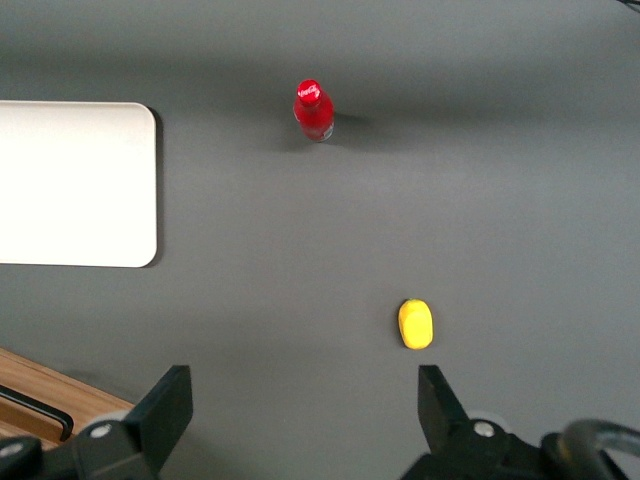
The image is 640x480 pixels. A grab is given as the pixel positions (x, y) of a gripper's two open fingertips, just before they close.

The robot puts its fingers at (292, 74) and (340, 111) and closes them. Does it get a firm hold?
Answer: Yes

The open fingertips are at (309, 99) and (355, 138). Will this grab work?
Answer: No

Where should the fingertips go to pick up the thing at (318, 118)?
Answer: [[293, 122], [329, 80]]

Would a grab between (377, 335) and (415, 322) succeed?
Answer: No

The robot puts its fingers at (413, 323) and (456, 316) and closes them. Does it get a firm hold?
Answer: No

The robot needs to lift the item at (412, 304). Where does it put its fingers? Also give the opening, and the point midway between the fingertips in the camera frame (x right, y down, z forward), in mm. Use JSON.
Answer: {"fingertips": [[392, 323], [435, 318]], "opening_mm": 70, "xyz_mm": [144, 130, 622]}

